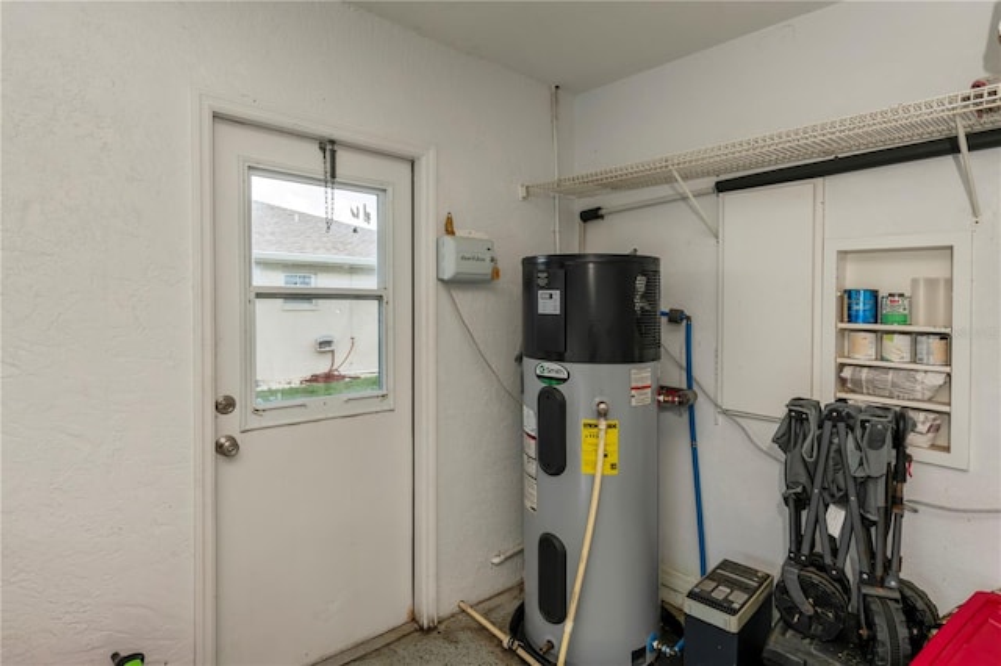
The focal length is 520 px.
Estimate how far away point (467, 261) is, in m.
2.266
